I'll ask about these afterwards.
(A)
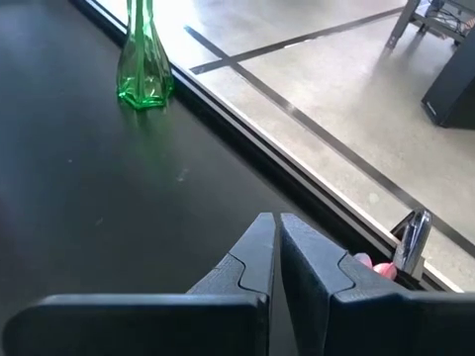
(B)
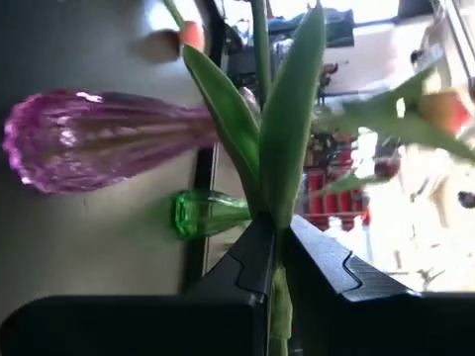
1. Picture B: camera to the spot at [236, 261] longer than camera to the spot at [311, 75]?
No
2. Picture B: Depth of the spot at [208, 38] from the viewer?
Approx. 56.6 cm
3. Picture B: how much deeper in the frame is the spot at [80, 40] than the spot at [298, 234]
Approx. 17.5 cm
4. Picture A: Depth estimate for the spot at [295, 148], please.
Approx. 158.9 cm
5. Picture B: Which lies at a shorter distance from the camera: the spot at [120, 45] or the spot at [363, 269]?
The spot at [363, 269]
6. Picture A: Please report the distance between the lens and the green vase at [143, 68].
Approx. 34.3 cm
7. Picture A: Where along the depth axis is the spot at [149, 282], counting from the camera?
Approx. 24.4 cm
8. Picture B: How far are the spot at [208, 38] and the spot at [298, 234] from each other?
Approx. 55.2 cm
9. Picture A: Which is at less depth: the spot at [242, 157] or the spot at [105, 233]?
The spot at [105, 233]
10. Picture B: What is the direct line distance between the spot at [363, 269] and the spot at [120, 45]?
Approx. 31.9 cm
